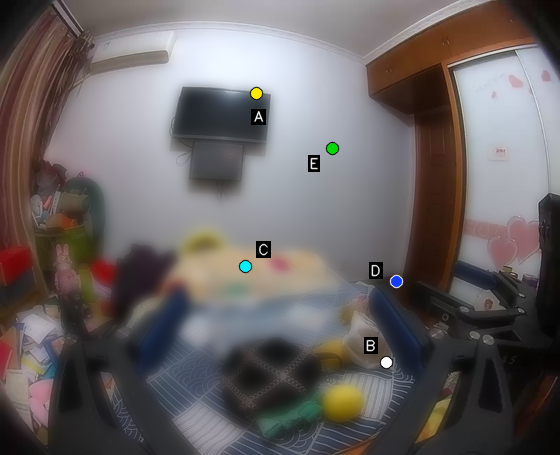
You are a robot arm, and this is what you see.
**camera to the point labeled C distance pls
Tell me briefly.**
It's 0.86m away.

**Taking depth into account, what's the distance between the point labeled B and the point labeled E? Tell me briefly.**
Somewhere around 1.84m.

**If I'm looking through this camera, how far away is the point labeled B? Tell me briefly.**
I'd say 0.25m.

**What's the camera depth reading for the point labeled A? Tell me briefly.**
Around 1.48m.

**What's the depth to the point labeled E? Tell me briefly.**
The camera is 1.82m from the point labeled E.

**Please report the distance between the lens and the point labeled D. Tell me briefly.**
It's roughly 2.25m from the lens.

